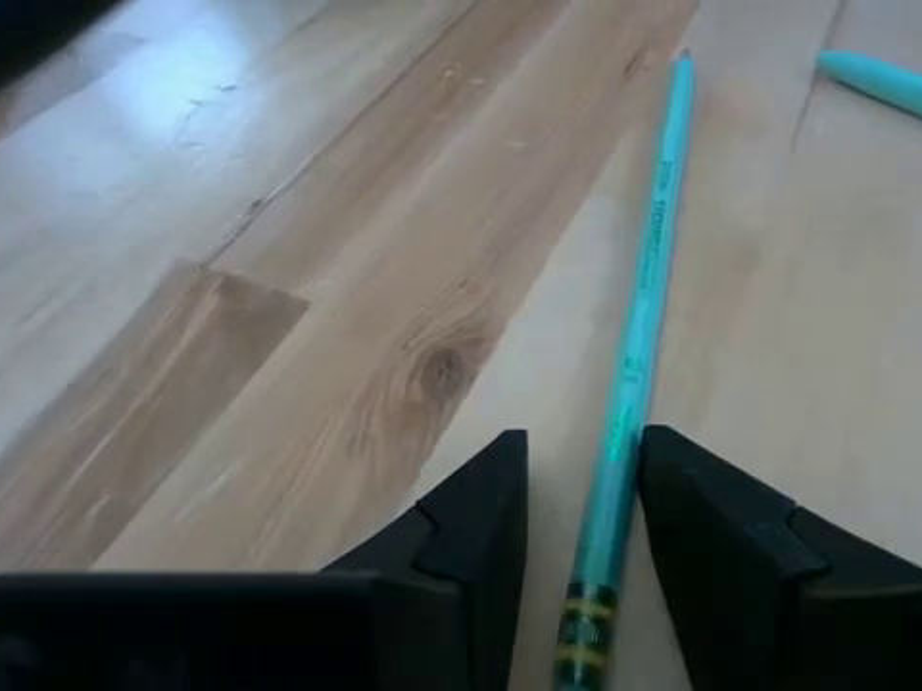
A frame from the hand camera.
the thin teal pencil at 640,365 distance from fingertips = 20 mm
